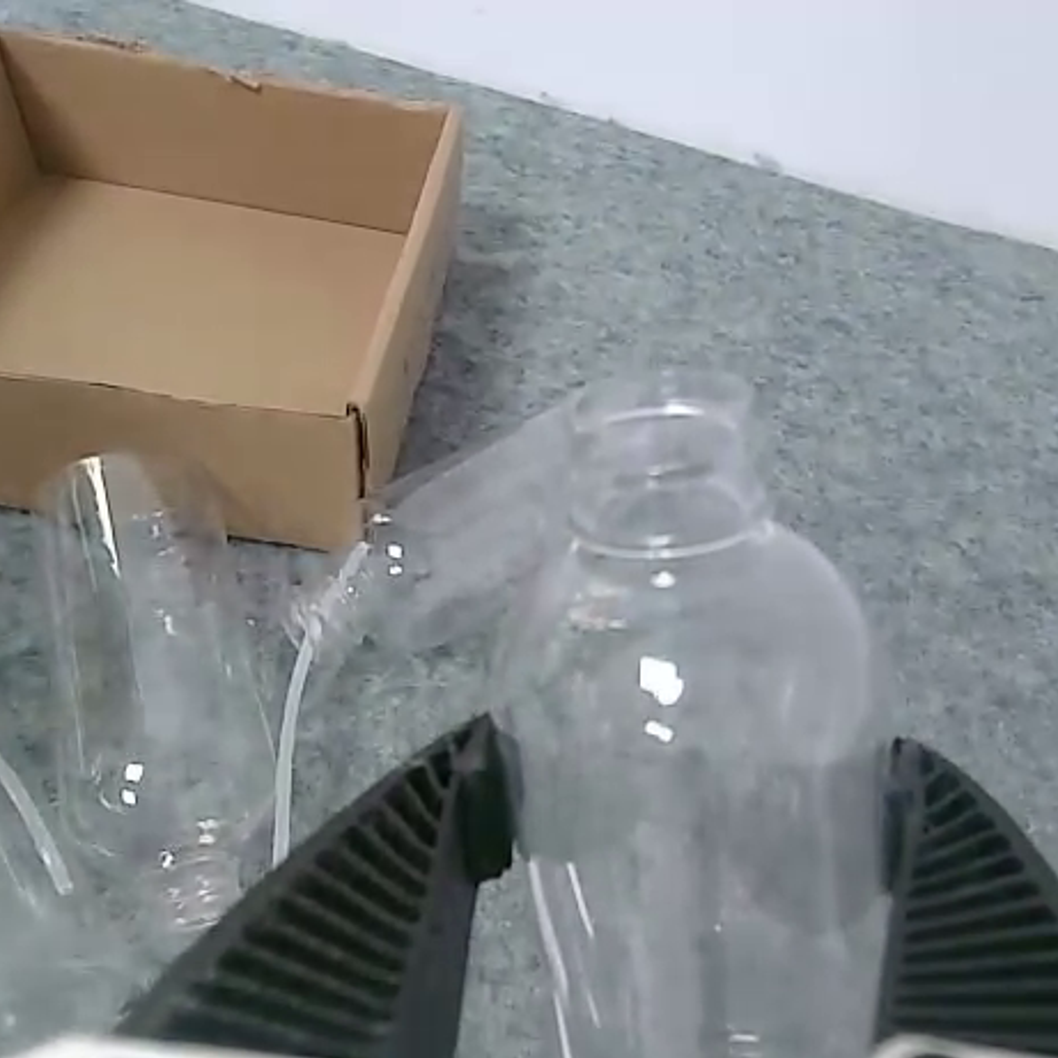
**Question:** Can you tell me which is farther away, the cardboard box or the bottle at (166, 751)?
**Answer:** the cardboard box

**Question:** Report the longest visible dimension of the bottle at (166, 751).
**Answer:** 11.2 centimetres

